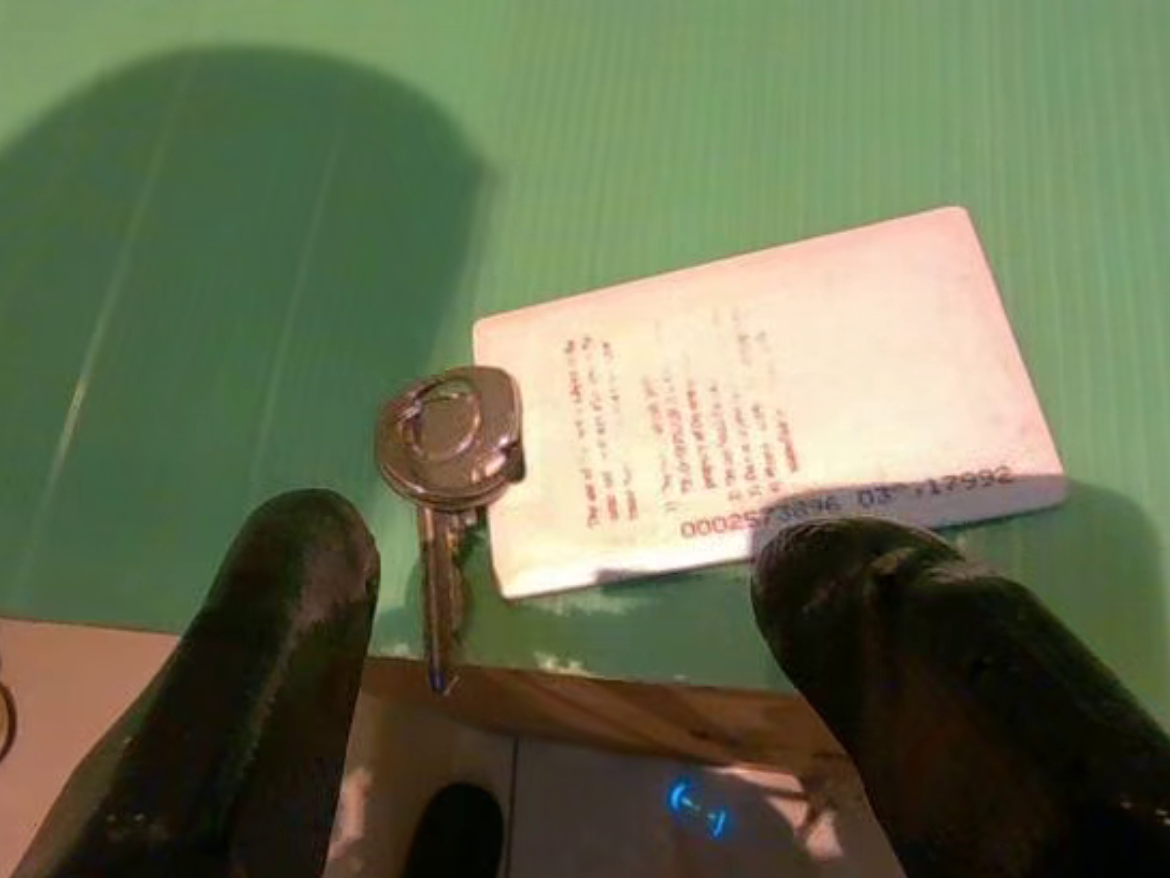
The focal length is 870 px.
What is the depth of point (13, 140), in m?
0.238
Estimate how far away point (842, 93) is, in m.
0.169
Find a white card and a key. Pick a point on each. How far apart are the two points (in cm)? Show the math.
White card: pixel (777, 399), depth ≈ 14.1 cm
Key: pixel (446, 465), depth ≈ 15.1 cm
Gap in the image plane ≈ 5.5 cm
Depth gap = 15.1 - 14.1 = 1.0 cm
Total distance = sqrt(gap in the image plane^2 + depth gap^2) = sqrt(5.5^2 + 1.0^2) = 5.6 cm
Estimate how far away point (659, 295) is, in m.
0.156
